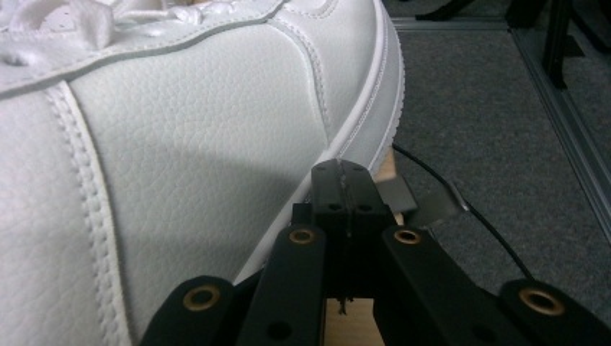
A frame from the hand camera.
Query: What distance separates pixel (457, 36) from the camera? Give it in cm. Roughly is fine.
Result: 126
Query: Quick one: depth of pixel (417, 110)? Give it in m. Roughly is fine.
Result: 1.06
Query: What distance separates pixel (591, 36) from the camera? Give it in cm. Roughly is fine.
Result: 121
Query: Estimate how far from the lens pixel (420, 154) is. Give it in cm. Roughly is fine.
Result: 96
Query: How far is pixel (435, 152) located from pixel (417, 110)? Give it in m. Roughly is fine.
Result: 0.18
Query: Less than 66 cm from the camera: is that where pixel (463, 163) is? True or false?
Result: false
